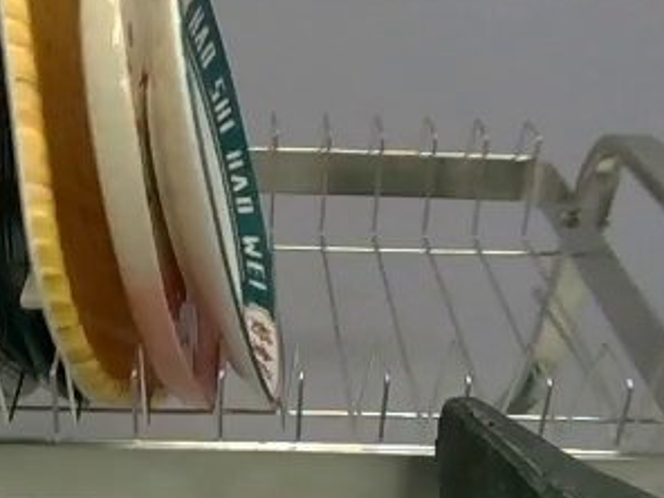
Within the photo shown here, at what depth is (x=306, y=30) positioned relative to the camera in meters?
0.60

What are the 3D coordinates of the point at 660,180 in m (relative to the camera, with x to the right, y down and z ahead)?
(0.145, -0.030, 0.415)

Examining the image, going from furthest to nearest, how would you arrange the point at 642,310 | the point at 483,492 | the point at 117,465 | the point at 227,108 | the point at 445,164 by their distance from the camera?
the point at 445,164
the point at 227,108
the point at 642,310
the point at 117,465
the point at 483,492

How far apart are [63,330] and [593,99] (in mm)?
480

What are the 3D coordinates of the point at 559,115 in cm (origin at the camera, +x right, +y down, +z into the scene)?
(16.1, -9.4, 66.1)

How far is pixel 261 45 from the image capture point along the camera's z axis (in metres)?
0.60

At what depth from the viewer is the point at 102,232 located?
30.9 centimetres

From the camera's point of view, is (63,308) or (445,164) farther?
(445,164)

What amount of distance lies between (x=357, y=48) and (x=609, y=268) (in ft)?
0.81

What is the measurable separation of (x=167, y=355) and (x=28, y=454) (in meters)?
0.06

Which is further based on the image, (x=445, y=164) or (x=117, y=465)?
(x=445, y=164)

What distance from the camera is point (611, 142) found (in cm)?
46.4

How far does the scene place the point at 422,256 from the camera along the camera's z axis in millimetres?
708

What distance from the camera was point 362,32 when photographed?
2.003 feet

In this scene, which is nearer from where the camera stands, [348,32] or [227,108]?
[227,108]

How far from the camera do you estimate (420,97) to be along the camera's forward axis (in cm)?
64.0

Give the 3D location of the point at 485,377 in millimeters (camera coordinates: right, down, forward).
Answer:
(132, 112, 778)

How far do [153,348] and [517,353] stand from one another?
0.51 meters

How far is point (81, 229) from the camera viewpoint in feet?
0.97

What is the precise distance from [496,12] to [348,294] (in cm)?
23.9

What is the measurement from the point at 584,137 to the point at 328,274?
0.21 meters

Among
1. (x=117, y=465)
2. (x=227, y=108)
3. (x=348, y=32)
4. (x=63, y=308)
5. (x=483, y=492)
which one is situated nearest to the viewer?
(x=483, y=492)

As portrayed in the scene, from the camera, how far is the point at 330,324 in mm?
730
